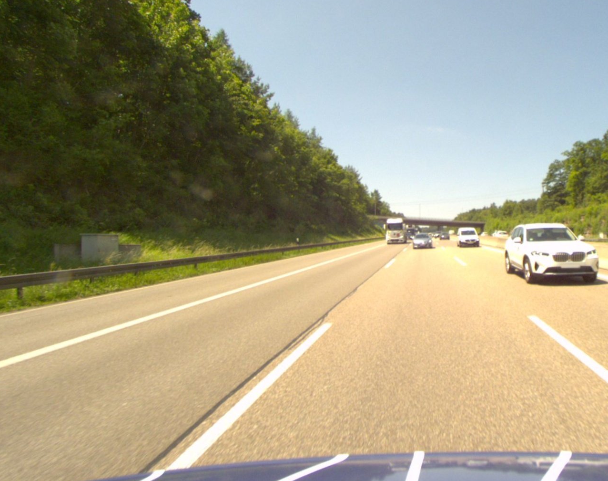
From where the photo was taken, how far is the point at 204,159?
125ft

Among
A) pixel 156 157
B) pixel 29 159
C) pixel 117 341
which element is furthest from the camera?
pixel 156 157

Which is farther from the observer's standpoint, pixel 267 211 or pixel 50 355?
pixel 267 211

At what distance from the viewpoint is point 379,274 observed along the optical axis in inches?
668

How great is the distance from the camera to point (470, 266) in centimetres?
1822

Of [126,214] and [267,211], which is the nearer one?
[126,214]

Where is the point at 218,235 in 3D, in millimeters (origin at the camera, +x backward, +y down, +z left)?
(-31939, -312, 5101)

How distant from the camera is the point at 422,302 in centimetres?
976

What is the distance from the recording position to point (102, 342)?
8.40m

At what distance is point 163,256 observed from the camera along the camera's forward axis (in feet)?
73.6

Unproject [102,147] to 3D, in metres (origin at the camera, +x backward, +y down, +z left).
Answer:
(-27.64, -5.10, 10.33)

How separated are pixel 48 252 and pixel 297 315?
1207 centimetres

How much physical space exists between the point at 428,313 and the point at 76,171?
22091mm

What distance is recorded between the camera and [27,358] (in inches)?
303

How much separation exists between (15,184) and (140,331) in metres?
17.4

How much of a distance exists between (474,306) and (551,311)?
1.61m

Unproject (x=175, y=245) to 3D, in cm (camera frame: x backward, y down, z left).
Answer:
(-2506, 22, 608)

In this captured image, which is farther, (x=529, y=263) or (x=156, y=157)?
(x=156, y=157)

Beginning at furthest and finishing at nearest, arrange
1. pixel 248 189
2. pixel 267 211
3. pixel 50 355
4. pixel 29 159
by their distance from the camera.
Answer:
1. pixel 267 211
2. pixel 248 189
3. pixel 29 159
4. pixel 50 355

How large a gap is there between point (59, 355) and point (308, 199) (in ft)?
203

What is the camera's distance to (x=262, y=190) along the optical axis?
4986 centimetres

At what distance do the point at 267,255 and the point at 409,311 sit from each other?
63.7 feet

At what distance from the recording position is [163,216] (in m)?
31.2
